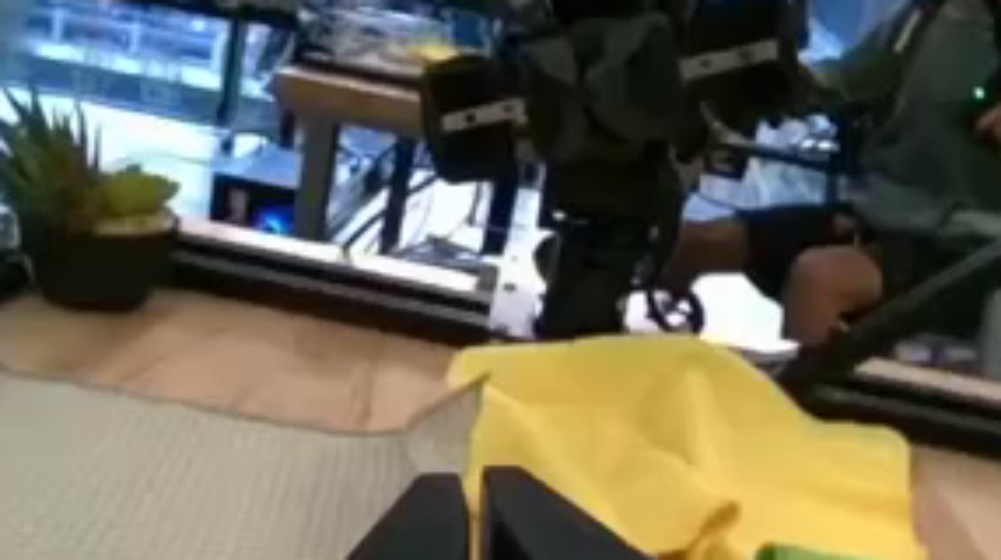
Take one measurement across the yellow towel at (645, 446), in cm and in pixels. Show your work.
Real span ~ 27.2 cm
Opposite edges: (451, 370), (926, 557)
Span in the image = sqrt((926 - 451)**2 + (557 - 370)**2) = 510 px
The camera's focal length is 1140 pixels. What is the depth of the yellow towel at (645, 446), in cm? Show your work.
Distance from the camera = focal length * real span / span in the image = 1140 * 27.2 / 510 = 60.8 cm
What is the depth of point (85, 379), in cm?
61.1
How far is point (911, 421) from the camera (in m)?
0.74
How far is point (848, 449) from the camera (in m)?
0.69
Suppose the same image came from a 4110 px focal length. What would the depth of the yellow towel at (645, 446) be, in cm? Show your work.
Distance from the camera = focal length * real span / span in the image = 4110 * 27.2 / 510 = 219.2 cm
